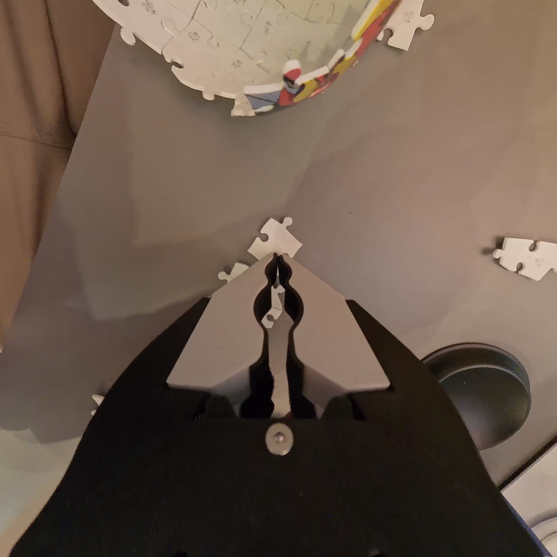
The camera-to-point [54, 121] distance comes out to 17.9 centimetres.
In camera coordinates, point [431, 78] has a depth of 12.8 centimetres.
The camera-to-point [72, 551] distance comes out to 3.6 centimetres.
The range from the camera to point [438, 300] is 15.9 centimetres.
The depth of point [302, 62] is 11.4 centimetres.
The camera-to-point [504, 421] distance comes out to 16.3 centimetres.
